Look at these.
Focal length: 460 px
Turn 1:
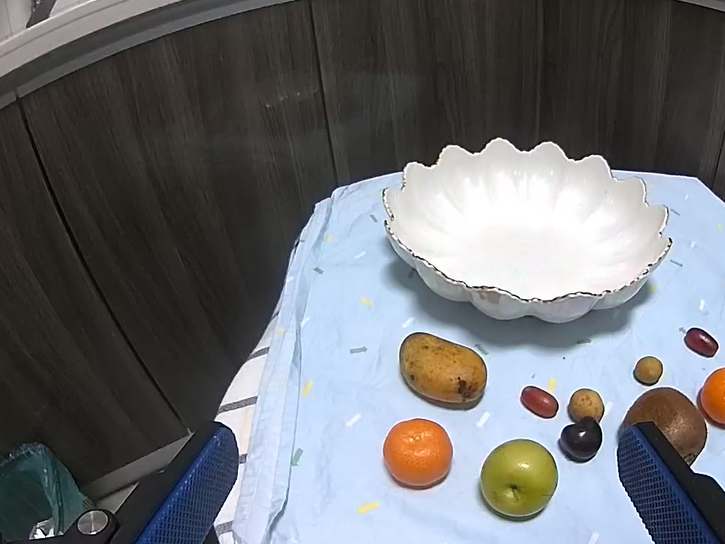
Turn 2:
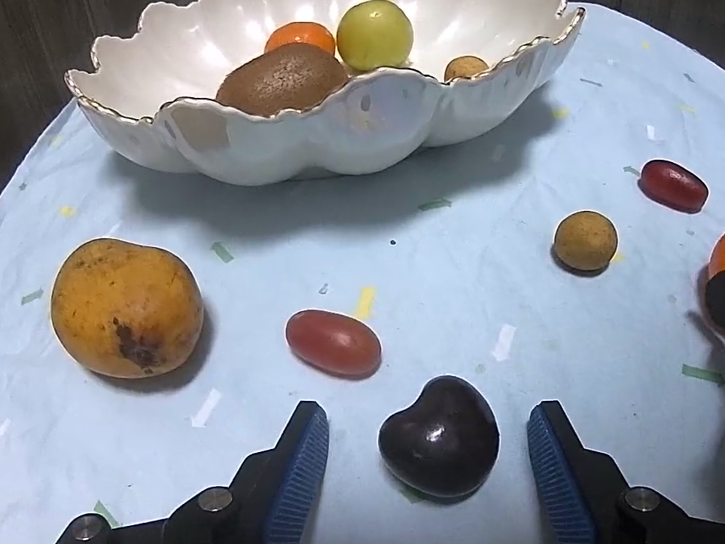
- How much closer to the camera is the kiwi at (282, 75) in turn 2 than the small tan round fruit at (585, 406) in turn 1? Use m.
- 0.137 meters
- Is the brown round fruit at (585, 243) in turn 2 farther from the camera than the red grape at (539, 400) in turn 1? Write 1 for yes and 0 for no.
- 0
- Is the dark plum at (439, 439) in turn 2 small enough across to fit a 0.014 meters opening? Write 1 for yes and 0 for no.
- 0
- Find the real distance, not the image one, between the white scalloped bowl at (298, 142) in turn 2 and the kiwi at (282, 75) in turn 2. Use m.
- 0.048 meters
